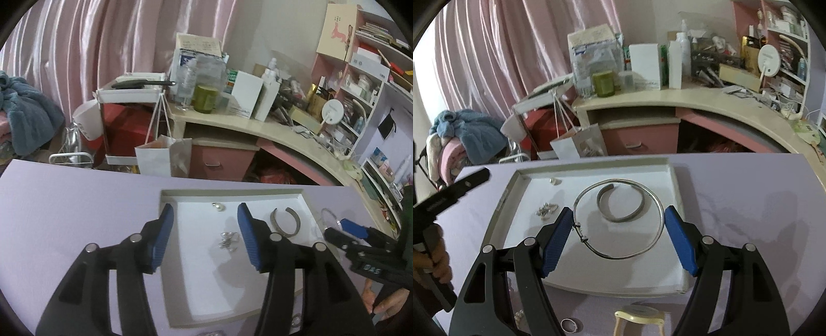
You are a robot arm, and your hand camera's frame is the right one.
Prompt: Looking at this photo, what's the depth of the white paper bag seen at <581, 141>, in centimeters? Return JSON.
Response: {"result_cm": 56.0}

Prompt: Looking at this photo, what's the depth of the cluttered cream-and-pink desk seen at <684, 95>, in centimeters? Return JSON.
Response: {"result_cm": 49.7}

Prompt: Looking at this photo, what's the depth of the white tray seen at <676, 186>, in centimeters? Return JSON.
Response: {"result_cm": 20.1}

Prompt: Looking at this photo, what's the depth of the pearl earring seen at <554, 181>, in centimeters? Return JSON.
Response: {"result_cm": 27.4}

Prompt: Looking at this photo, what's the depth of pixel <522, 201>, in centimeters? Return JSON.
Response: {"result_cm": 25.4}

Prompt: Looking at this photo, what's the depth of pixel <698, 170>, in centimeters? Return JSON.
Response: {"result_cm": 24.1}

